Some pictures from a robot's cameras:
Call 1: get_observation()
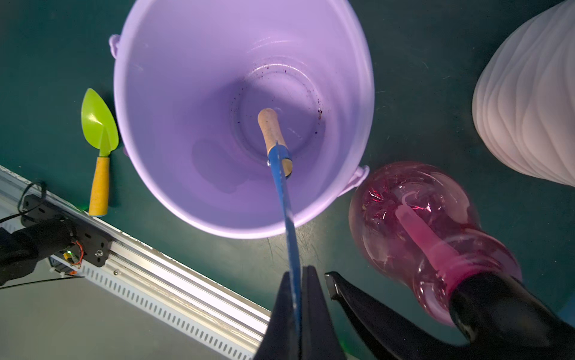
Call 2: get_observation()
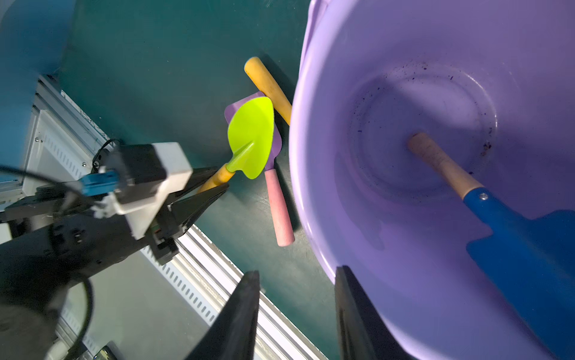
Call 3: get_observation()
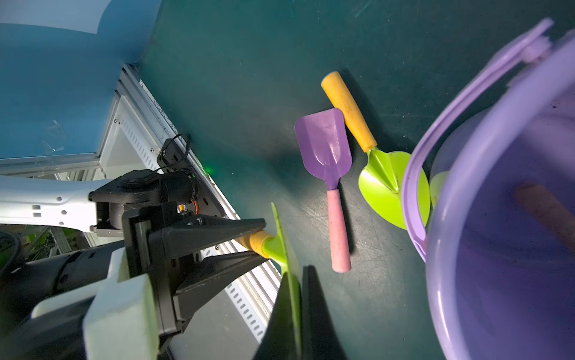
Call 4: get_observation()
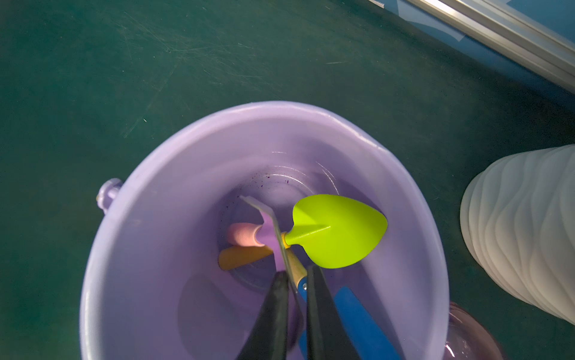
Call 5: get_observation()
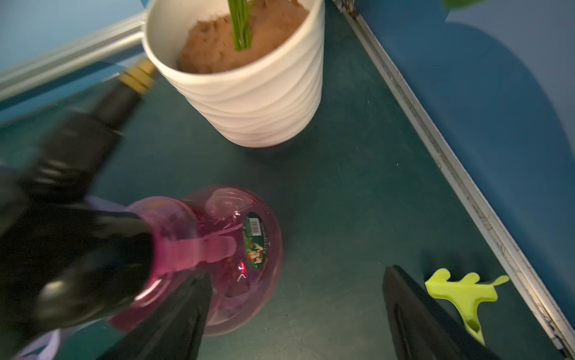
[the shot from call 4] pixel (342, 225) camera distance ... 184 mm
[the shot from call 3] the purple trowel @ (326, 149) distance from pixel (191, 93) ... 289 mm
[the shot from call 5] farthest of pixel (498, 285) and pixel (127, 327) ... pixel (498, 285)
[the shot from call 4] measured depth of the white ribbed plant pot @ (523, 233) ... 225 mm
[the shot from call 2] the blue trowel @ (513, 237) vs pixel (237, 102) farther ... pixel (237, 102)
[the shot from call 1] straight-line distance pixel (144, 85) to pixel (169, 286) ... 398 mm
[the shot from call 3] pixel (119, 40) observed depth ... 425 mm
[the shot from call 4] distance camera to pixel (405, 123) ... 328 mm
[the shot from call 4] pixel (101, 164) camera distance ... 281 mm
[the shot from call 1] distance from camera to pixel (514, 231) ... 310 mm
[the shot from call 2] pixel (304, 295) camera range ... 318 mm
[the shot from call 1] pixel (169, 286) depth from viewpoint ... 418 mm
